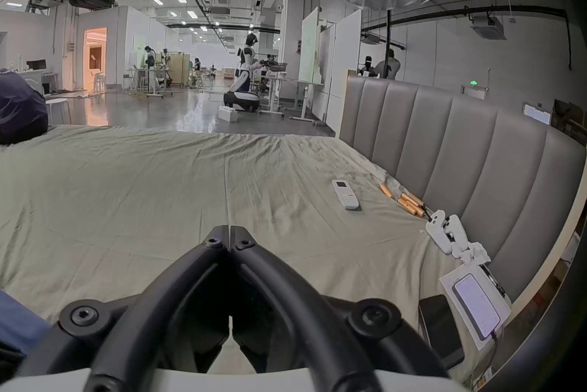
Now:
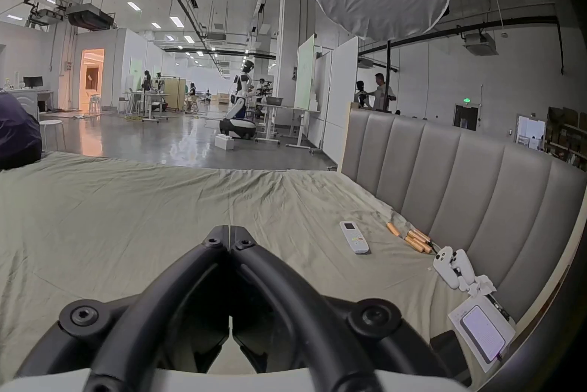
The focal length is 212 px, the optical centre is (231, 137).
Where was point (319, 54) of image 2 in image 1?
[323, 28]
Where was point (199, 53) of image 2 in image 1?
[203, 28]
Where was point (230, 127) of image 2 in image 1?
[234, 100]
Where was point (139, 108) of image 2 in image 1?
[144, 84]
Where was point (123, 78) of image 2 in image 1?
[126, 55]
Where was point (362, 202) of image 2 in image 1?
[356, 165]
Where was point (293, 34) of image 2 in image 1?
[297, 8]
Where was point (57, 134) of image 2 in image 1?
[63, 113]
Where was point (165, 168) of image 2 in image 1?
[166, 133]
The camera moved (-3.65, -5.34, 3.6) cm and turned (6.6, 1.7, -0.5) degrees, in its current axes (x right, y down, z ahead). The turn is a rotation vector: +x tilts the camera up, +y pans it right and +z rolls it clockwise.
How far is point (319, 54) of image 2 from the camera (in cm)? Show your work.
In image 1: (323, 28)
Lens distortion: too large to triangulate
Estimated depth ≈ 396.1 cm
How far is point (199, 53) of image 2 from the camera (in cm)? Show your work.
In image 1: (203, 28)
Lens distortion: too large to triangulate
Estimated depth ≈ 701.3 cm
